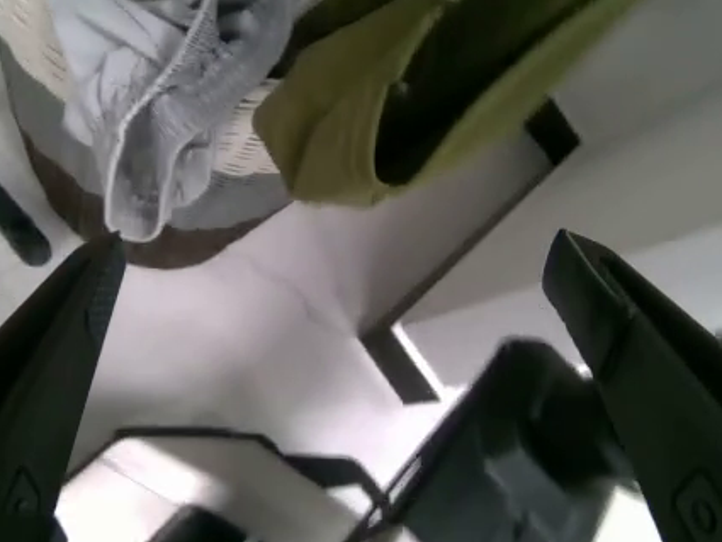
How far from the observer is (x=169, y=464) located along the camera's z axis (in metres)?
0.496

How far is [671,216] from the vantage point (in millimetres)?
596

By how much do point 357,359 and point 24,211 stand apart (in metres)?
0.560

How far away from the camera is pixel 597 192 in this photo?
0.866 metres

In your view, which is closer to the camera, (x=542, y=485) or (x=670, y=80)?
(x=542, y=485)

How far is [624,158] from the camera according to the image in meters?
0.943

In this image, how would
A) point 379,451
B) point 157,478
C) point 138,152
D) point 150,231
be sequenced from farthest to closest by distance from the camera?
1. point 379,451
2. point 157,478
3. point 150,231
4. point 138,152

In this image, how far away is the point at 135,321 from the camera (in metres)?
0.747

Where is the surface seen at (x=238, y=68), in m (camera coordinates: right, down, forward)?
(-0.082, -0.136, 0.359)

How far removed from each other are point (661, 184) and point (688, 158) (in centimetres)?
6.2

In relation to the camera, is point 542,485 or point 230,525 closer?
point 542,485

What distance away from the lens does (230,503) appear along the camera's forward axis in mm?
519

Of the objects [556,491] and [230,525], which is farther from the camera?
[230,525]

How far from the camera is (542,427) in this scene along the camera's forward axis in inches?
17.32

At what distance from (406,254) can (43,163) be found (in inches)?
26.01

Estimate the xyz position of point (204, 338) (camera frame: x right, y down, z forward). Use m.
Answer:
(-0.232, 0.101, 0.799)

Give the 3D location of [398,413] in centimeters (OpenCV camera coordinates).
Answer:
(6.1, 24.1, 95.2)

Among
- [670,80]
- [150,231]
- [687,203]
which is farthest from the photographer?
[670,80]

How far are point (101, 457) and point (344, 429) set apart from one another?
0.477m

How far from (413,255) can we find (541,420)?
0.657 m

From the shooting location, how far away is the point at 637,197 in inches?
28.13

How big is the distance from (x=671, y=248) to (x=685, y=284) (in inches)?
1.53

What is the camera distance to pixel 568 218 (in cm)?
83.9
